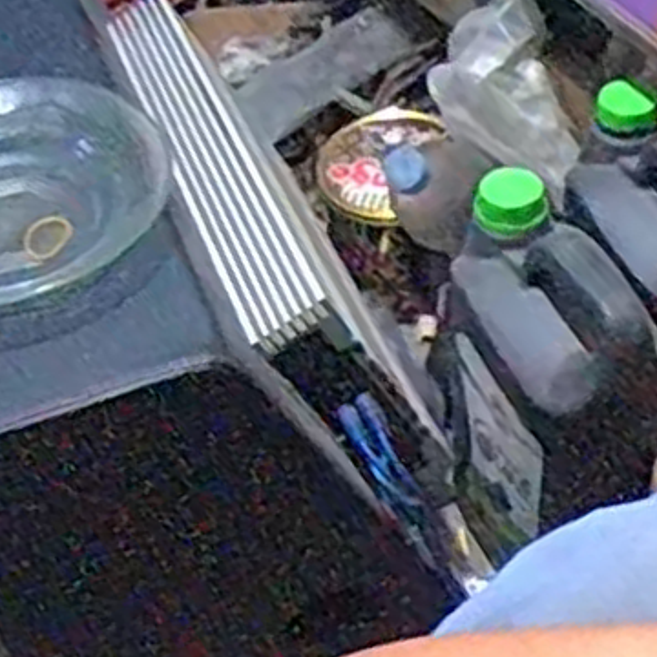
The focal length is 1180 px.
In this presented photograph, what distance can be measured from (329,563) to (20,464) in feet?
0.732

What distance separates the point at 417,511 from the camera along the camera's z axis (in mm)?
824

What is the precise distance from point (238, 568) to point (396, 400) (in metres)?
0.164

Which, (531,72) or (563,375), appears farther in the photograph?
(531,72)

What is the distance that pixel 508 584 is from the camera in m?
0.457

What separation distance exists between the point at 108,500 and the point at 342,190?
49.6 centimetres

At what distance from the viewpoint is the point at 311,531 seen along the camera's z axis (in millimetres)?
765

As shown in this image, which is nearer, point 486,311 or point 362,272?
point 486,311

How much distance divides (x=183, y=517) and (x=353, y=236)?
0.522 m

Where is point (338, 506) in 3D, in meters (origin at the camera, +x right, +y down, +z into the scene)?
(0.007, 0.116, 0.763)

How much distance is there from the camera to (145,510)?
719mm

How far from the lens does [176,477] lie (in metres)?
0.714

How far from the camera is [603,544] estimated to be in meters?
0.447

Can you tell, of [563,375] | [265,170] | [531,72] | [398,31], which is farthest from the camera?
[398,31]

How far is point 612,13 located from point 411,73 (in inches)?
15.46

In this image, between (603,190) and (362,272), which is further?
(362,272)

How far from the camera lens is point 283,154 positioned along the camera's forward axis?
4.389 feet

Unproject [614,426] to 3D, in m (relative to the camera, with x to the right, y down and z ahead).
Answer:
(0.204, 0.070, 0.843)

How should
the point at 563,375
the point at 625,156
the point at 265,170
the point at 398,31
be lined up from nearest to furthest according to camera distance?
1. the point at 563,375
2. the point at 625,156
3. the point at 265,170
4. the point at 398,31

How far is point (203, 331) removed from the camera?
0.670 meters

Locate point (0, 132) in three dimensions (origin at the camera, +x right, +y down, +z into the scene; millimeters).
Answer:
(-226, -135, 814)

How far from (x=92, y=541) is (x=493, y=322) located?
13.44 inches

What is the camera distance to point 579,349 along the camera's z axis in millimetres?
822
